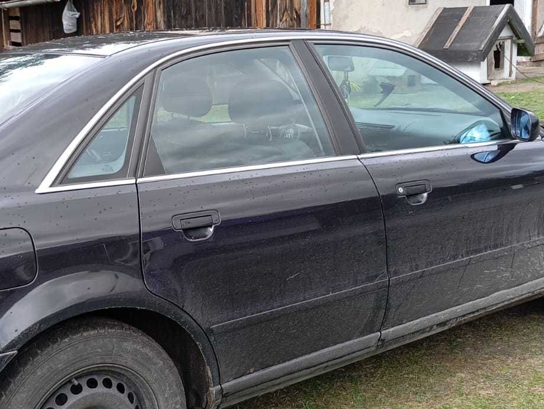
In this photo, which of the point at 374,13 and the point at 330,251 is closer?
the point at 330,251

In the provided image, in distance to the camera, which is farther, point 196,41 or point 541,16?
point 541,16

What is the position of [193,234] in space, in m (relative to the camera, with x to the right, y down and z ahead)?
(-0.27, 0.10, 2.71)

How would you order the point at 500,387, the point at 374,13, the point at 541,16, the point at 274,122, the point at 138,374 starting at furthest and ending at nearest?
the point at 541,16
the point at 374,13
the point at 500,387
the point at 274,122
the point at 138,374

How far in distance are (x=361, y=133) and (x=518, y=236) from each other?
3.28ft

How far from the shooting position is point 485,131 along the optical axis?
381cm

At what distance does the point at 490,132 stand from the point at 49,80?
2.11m

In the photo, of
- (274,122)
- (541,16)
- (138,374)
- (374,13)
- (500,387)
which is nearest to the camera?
(138,374)

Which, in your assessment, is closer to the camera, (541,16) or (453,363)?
(453,363)

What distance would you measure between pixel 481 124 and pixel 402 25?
12626 millimetres

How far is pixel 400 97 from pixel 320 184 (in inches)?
38.2

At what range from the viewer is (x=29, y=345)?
2.42 m

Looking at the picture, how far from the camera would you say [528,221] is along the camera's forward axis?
151 inches

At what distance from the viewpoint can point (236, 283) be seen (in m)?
2.83

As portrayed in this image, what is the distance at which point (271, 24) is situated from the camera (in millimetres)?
13989

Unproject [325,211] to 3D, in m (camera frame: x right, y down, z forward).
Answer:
(0.20, 0.02, 3.07)

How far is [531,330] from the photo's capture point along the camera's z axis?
4404 mm

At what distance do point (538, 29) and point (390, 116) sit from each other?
16050mm

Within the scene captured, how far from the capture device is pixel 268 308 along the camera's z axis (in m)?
2.95

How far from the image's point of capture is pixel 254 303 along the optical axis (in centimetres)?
290

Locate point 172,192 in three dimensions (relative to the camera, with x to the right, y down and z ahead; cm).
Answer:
(-34, -4, 271)

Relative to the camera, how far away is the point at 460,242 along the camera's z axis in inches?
140

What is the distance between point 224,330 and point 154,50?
1.07 meters
